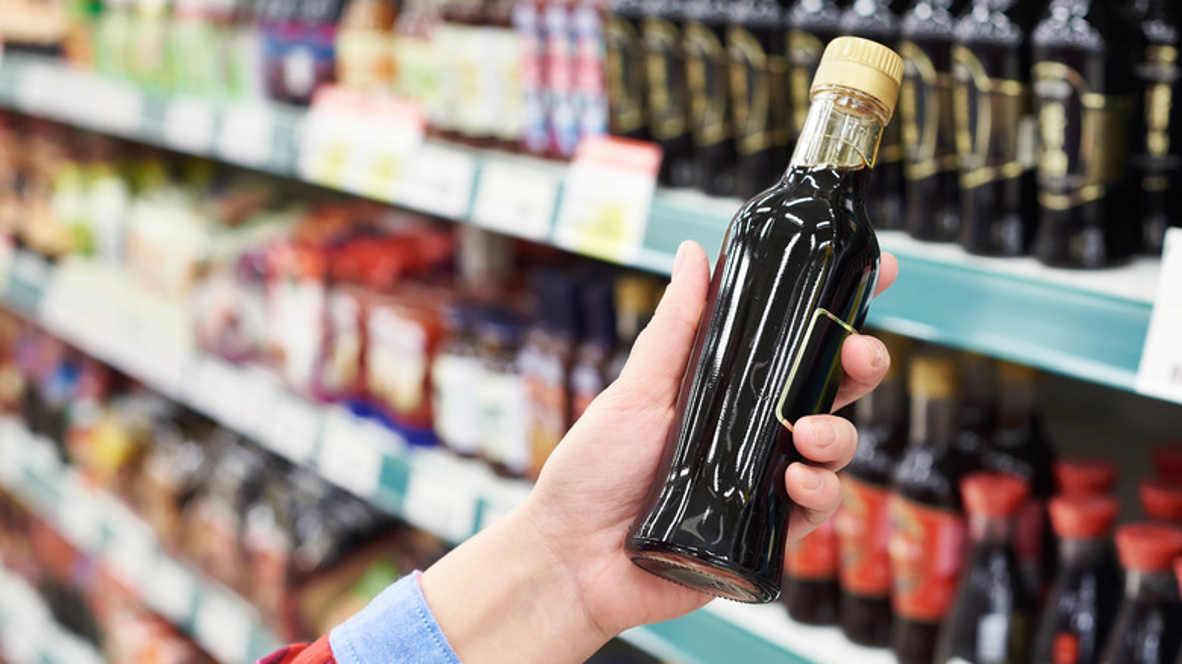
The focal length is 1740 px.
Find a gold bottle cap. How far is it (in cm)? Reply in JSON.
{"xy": [861, 70], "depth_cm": 69.4}
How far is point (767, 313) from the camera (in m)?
0.728
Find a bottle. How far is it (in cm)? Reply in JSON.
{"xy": [772, 343], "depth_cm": 72.9}
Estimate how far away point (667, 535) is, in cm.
73.7
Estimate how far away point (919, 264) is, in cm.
82.3
